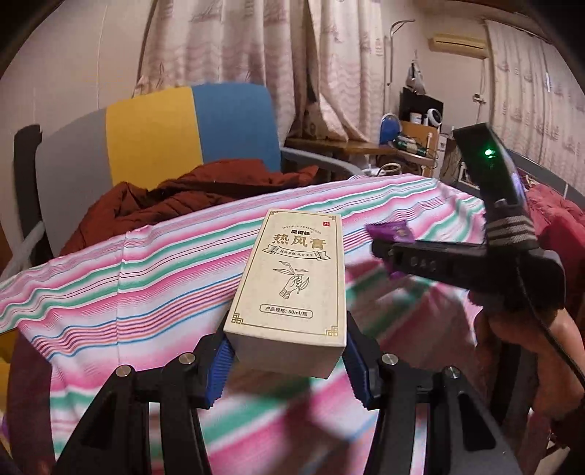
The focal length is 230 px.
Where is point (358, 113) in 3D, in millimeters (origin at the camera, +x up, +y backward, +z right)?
(996, -1296, 502)

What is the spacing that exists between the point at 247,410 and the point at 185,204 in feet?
1.414

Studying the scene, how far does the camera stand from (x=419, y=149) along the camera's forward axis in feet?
4.698

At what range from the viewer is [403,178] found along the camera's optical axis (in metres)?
0.594

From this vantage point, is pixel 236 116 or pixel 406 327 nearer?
pixel 406 327

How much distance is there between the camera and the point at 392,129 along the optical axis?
5.342 feet

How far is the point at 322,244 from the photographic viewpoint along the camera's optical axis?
126 mm

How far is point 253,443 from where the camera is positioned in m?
0.095

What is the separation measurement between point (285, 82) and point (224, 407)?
1304 millimetres

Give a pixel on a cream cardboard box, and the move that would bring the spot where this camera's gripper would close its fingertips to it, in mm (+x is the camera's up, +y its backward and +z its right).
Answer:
[293,285], offset (21, 25, 3)

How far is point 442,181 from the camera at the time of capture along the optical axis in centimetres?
195.2

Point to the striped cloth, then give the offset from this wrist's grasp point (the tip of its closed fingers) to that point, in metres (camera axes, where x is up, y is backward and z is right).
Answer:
(165, 270), offset (0.017, -0.099, -0.139)

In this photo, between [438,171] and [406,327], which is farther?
[438,171]

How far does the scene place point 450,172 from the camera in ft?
6.573

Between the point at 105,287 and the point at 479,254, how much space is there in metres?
0.337

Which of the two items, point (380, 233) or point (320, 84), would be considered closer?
point (380, 233)

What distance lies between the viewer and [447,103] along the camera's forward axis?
173.4 cm

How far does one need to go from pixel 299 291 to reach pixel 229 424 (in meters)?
0.094

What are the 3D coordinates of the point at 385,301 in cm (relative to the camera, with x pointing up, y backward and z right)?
(-4.3, -19.4, 9.2)
